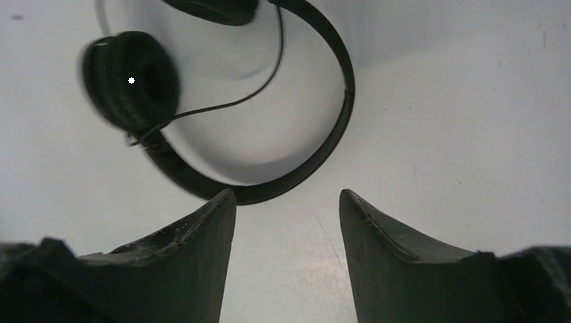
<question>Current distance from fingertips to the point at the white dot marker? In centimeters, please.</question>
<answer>12.8 centimeters</answer>
